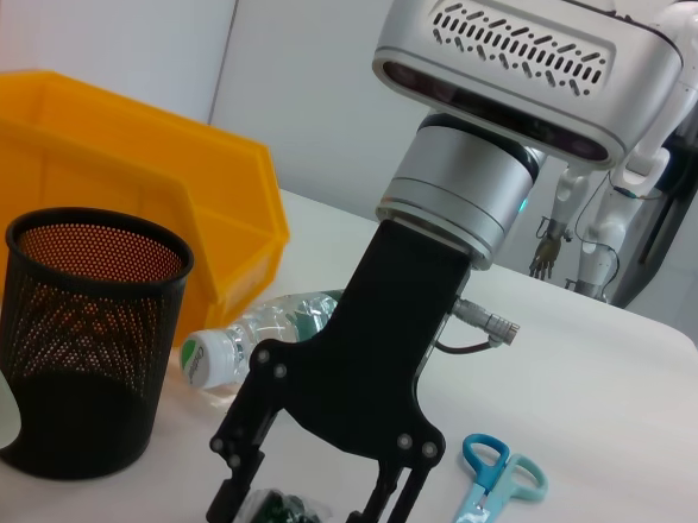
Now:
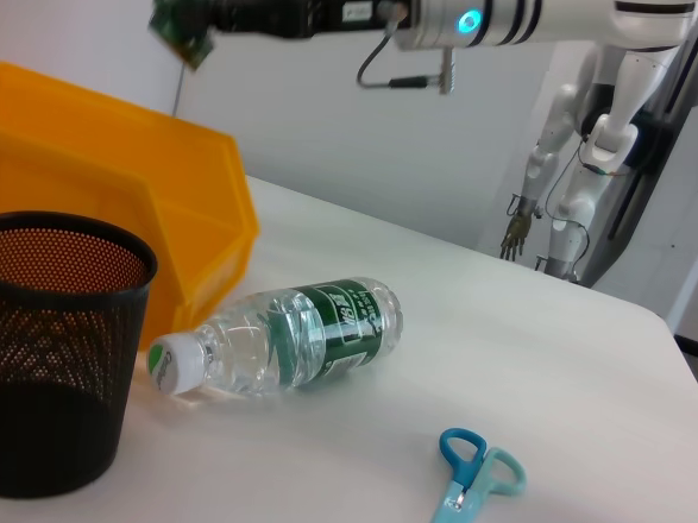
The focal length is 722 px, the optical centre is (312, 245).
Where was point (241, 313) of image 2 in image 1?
[271, 313]
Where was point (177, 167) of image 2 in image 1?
[212, 173]
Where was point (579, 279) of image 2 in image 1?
[609, 302]
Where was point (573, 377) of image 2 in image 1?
[598, 391]
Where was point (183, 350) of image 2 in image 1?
[215, 346]
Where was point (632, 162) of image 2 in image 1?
[663, 186]
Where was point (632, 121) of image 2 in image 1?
[663, 145]
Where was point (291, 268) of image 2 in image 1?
[319, 276]
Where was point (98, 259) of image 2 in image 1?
[137, 255]
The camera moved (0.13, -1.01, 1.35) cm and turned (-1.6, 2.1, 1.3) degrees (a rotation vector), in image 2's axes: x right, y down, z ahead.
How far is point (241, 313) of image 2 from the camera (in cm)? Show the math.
Same point in image 1: (271, 313)
Lens distortion: small
Corrected for the turn = (271, 313) rotated by (1.6, -2.1, -1.3) degrees = (246, 294)
Disparity in y = 294 − 313 = -19 px
Pixels from centre = 294 − 245 = 49 px
Depth = (focal length × move down − pixels from centre × move ahead) ÷ disparity = (722 × (-1.01) − 49 × 1.35) ÷ (-19) = (-729.22 − 66.15) ÷ (-19) = -795.37 ÷ (-19) = 41.9 cm
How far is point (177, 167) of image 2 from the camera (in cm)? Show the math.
Same point in image 1: (212, 173)
Lens distortion: small
Corrected for the turn = (212, 173) rotated by (1.6, -2.1, -1.3) degrees = (183, 155)
Disparity in y = 155 − 167 = -12 px
Pixels from centre = 155 − 245 = -90 px
Depth = (focal length × move down − pixels from centre × move ahead) ÷ disparity = (722 × (-1.01) − (-90) × 1.35) ÷ (-12) = (-729.22 − (-121.5)) ÷ (-12) = -607.72 ÷ (-12) = 50.6 cm
